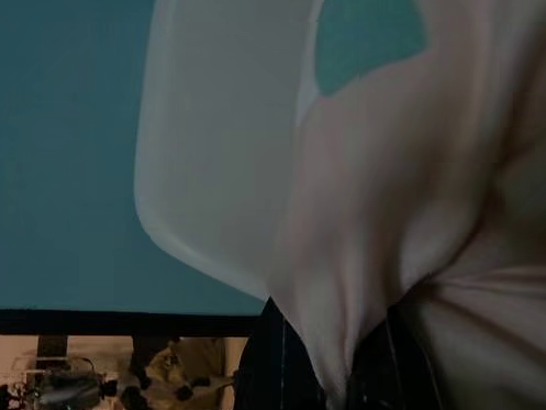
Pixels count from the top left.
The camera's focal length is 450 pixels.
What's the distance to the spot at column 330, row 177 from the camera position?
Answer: 3.3 inches
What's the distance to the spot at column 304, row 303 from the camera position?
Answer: 3.1 inches
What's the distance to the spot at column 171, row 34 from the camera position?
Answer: 14.7 inches
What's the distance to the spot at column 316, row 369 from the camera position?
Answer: 2.9 inches
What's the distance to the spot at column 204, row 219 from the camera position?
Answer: 15.1 inches
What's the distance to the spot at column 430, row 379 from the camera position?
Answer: 2.8 inches
